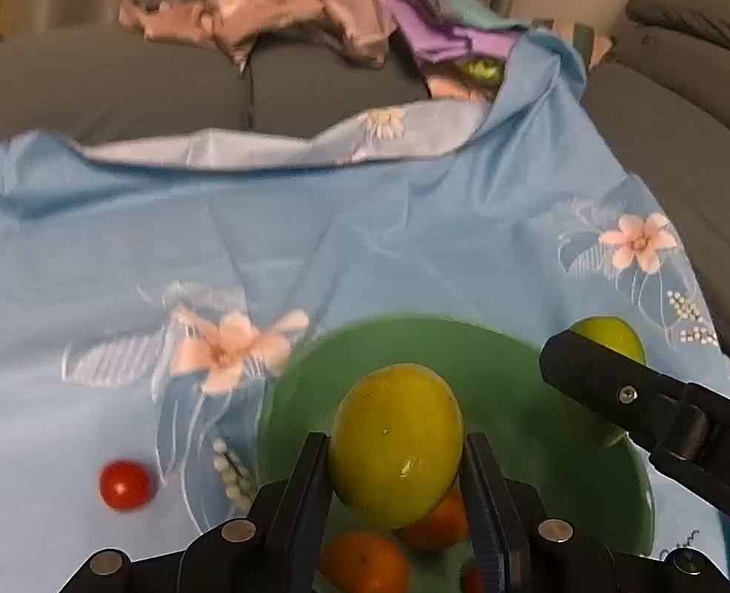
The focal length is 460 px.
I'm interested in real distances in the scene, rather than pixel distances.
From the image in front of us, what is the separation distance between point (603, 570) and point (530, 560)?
0.044 feet

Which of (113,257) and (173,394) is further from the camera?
(113,257)

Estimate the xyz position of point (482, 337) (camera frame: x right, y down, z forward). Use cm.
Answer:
(7.6, 2.6, 28.8)

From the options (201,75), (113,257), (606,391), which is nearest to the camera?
(606,391)

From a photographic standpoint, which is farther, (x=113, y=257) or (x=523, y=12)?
(x=523, y=12)

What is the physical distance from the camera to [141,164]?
46.5 centimetres

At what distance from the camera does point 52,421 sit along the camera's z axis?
0.788 feet

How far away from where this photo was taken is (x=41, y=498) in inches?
8.02

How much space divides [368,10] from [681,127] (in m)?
0.57

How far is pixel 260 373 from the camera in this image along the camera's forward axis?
0.27m

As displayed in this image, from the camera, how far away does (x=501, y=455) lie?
0.947 feet

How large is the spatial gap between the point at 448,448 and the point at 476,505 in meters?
0.02

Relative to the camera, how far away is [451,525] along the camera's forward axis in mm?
216

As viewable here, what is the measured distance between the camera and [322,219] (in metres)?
0.50

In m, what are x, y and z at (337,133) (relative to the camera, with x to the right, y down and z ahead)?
(-0.036, -0.204, 0.544)

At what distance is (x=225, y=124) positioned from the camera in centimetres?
53.4

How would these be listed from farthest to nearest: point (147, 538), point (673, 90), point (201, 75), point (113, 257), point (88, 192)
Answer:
point (673, 90)
point (201, 75)
point (88, 192)
point (113, 257)
point (147, 538)

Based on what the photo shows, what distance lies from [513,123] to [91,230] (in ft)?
1.88

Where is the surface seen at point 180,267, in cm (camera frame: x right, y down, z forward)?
(-16.9, -2.8, 39.3)

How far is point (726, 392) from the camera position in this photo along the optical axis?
0.39 m

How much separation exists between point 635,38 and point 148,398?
3.581ft

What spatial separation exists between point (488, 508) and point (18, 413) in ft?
0.97

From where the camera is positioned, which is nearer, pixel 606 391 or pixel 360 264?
pixel 606 391
